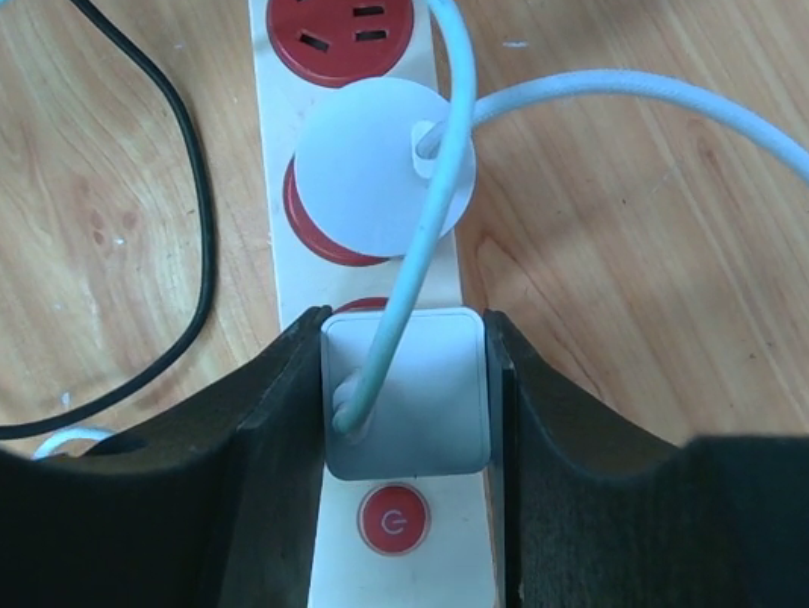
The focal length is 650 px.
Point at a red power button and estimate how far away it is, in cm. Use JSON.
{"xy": [396, 510], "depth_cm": 15.5}
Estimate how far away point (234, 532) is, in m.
0.07
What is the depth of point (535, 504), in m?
0.08
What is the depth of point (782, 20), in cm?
18.4
